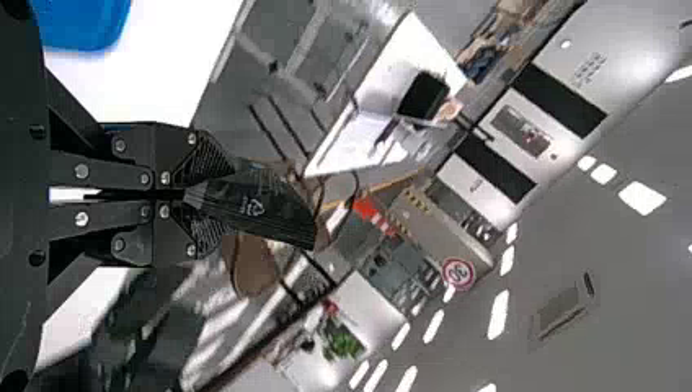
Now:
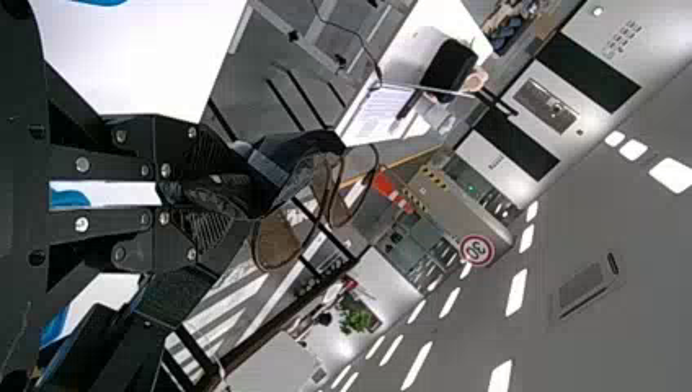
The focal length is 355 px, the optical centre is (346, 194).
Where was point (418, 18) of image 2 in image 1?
[393, 52]
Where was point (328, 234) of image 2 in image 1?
[310, 259]
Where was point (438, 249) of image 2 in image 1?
[422, 272]
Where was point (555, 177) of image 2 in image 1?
[532, 200]
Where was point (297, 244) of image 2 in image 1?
[278, 270]
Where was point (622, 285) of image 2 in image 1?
[597, 305]
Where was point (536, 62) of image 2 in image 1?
[511, 90]
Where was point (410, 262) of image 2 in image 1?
[394, 285]
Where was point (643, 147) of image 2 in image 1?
[613, 171]
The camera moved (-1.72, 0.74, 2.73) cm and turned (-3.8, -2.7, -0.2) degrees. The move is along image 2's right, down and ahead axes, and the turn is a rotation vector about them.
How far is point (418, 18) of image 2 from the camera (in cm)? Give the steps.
Match in image 1: (393, 52)
Lens distortion: small
Corrected for the turn = (393, 52) rotated by (3.8, 2.7, 0.2) degrees = (412, 23)
Parallax in x = 412 - 418 = -6 px, too small to triangulate
Estimated depth ~ 100.8 cm
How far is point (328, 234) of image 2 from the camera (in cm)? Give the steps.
Match in image 1: (310, 259)
Lens distortion: small
Corrected for the turn = (310, 259) rotated by (3.8, 2.7, 0.2) degrees = (327, 235)
Parallax in x = 327 - 328 = -1 px, too small to triangulate
Estimated depth ~ 234.5 cm
